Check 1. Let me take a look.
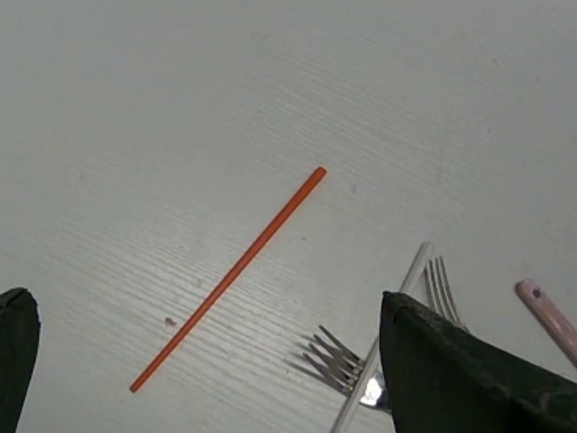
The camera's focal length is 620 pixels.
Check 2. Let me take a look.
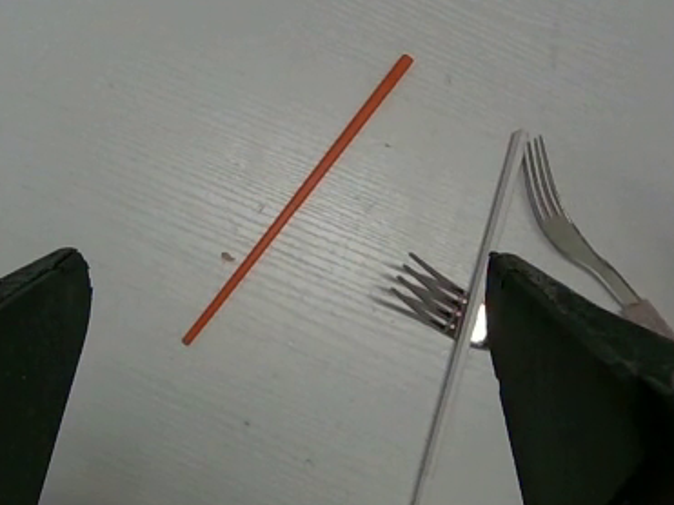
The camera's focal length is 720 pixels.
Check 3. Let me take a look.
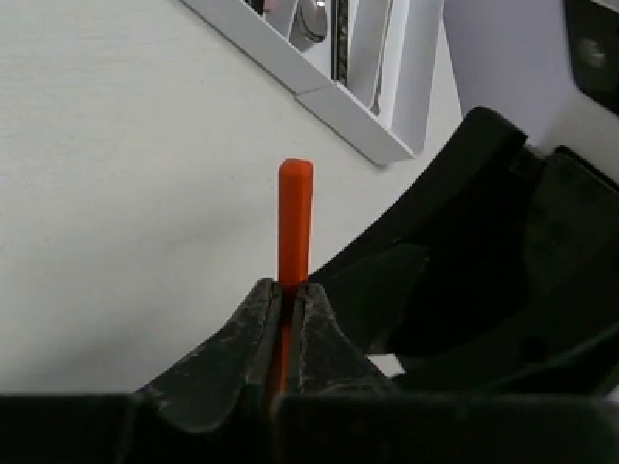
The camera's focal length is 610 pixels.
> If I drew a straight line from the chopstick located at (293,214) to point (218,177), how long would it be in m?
0.292
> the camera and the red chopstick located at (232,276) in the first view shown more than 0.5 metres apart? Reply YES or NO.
NO
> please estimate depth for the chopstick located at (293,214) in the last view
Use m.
0.135
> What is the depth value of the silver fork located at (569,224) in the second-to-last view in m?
0.386
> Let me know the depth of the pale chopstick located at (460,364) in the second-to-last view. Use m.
0.366
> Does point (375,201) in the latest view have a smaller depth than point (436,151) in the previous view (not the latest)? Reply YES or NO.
NO
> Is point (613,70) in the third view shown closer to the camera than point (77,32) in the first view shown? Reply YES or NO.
YES
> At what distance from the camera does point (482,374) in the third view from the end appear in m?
0.094
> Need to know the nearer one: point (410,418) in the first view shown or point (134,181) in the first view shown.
point (410,418) in the first view shown
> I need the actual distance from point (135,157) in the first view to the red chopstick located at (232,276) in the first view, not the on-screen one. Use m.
0.099
